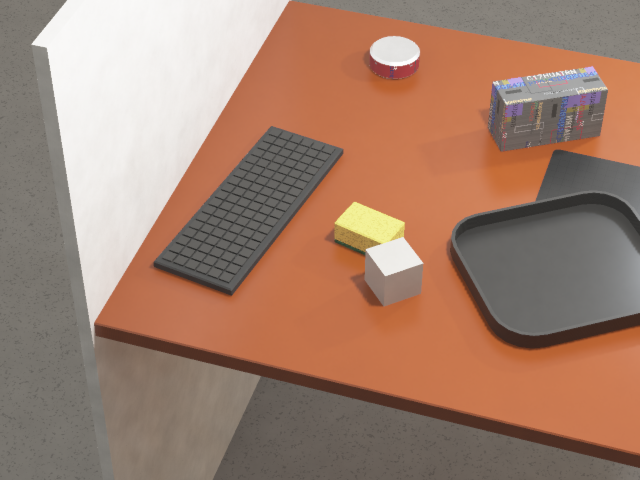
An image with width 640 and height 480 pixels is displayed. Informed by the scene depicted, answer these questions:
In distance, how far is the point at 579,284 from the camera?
2014mm

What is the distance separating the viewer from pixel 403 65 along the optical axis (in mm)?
2363

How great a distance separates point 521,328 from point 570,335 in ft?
0.223

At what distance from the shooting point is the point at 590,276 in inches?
79.79

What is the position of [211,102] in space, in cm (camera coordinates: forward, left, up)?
(225.6, 17.4, 22.0)

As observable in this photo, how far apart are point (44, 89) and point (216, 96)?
0.616 m

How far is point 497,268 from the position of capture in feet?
6.687

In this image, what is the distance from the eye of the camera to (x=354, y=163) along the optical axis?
2.220m

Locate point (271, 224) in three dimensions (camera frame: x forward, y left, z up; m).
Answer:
(2.089, 0.072, 0.023)

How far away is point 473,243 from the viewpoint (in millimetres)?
2077

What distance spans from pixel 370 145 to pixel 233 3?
31.7cm

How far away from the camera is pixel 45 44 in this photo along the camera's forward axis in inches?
64.59

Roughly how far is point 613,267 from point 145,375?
2.447 feet

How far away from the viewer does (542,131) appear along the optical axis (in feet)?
7.331

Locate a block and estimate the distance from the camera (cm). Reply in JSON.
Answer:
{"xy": [393, 271], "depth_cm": 195.4}

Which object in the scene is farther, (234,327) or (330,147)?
(330,147)

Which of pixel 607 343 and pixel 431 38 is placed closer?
pixel 607 343

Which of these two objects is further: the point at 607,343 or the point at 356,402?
the point at 356,402

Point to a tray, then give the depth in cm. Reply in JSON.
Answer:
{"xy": [553, 267], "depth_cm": 204.0}
